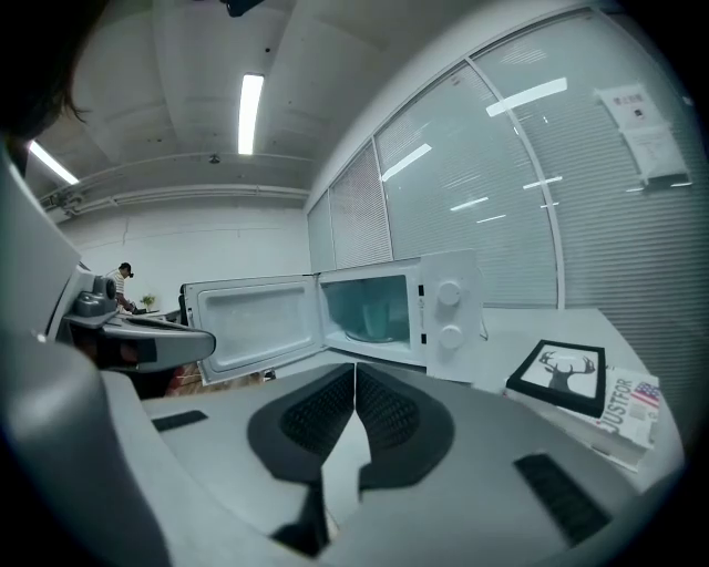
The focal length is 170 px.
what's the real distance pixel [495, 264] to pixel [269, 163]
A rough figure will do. A string stretched from pixel [495, 264] to pixel [269, 163] would measure 3.54m.
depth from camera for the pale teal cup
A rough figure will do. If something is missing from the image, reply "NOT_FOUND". From the lens, the pale teal cup is about 0.44m away.
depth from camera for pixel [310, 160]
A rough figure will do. The photo places pixel [310, 160] at a depth of 2.44m.
